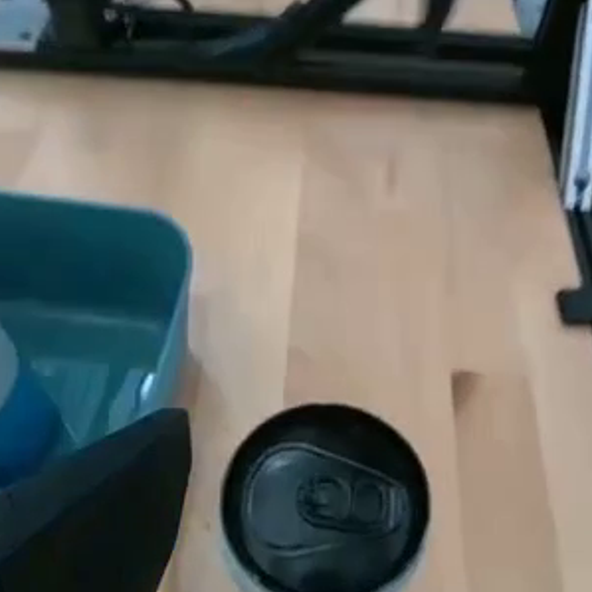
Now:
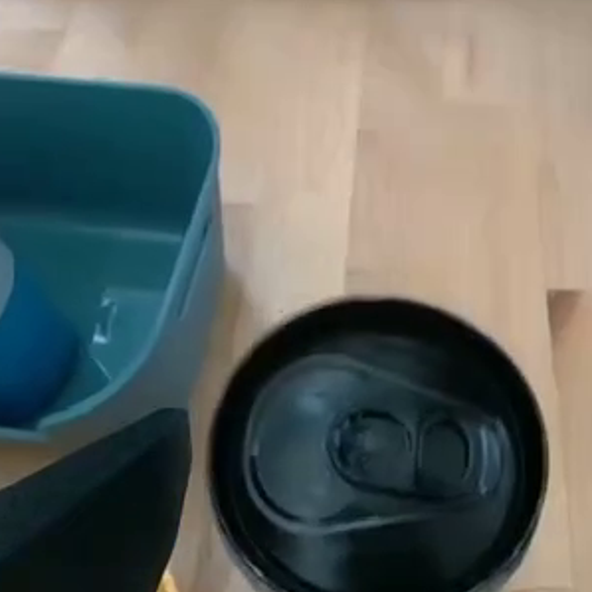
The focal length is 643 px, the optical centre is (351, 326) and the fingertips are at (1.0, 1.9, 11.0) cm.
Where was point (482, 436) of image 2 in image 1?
[390, 492]
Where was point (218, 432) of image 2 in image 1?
[226, 493]
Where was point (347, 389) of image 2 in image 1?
[307, 464]
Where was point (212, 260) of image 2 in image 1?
[179, 348]
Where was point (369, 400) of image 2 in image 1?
[321, 471]
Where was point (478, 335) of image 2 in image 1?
[388, 428]
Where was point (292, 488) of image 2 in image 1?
[274, 527]
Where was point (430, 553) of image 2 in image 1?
[360, 564]
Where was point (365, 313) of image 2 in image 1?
[318, 413]
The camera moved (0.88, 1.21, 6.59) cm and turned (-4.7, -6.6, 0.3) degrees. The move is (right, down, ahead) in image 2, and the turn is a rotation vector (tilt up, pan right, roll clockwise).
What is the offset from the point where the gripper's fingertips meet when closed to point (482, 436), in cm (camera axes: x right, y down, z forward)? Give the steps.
Match in image 1: (390, 492)
Lens distortion: small
With the camera's turn undone = (390, 492) rotated by (4.7, 6.6, -0.3) degrees = (465, 438)
Parallax in x = 465 - 482 = -17 px
Pixels from centre = 465 - 351 = 114 px
Depth = (focal length × move right - pixels from centre × move ahead) / parallax = (643 × 0.88 - 114 × 6.59) / (-17) = (565.84 - 751.26) / (-17) = -185.42 / (-17) = 10.9 cm
Right of the camera = (x - centre x) × depth / focal length = (482 - 351) × 10.9 / 643 = 2.2 cm
Down from the camera = (y - centre y) × depth / focal length = (436 - 326) × 10.9 / 643 = 1.9 cm
From the fingertips = (right, down, depth) - fingertips = (2.2, 1.9, 10.9) - (1.0, 1.9, 11.0) = (1.2, 0.0, -0.1) cm
Between the fingers? yes
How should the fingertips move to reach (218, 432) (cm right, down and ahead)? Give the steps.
Match in image 1: (226, 493)
Lens distortion: small
With the camera's turn undone = (226, 493) rotated by (4.7, 6.6, -0.3) degrees = (304, 436)
Parallax in x = 304 - 218 = 86 px
Pixels from centre = 304 - 351 = -47 px
Depth = (focal length × move right - pixels from centre × move ahead) / parallax = (643 × 0.88 - (-47) × 6.59) / 86 = (565.84 - (-309.73)) / 86 = 875.57 / 86 = 10.2 cm
Right of the camera = (x - centre x) × depth / focal length = (218 - 351) × 10.2 / 643 = -2.1 cm
Down from the camera = (y - centre y) × depth / focal length = (432 - 326) × 10.2 / 643 = 1.7 cm
From the fingertips = (right, down, depth) - fingertips = (-2.1, 1.7, 10.2) - (1.0, 1.9, 11.0) = (-3.1, -0.2, -0.8) cm
Between the fingers? maybe
